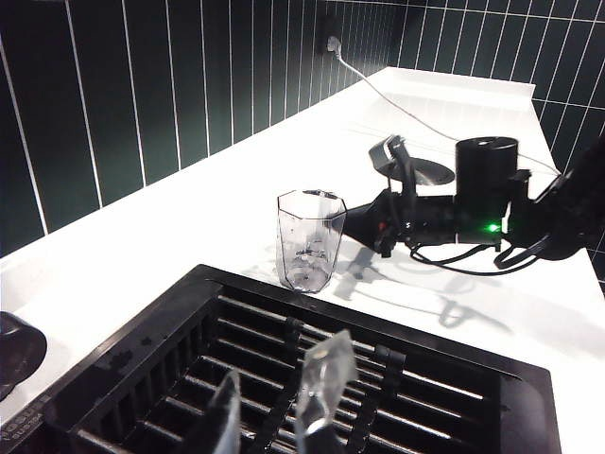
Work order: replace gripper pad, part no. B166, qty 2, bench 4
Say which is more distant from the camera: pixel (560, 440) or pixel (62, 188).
Pixel (62, 188)

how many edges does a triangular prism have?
9 edges

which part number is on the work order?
The part number is B166.

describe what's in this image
A robot arm with a gripper lies over a white counter by a clear faceted cup, with a black slatted rack in front and dark tiled walls behind.

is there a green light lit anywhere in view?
Yes, a small green light is glowing on the black arm.

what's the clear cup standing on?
the white countertop

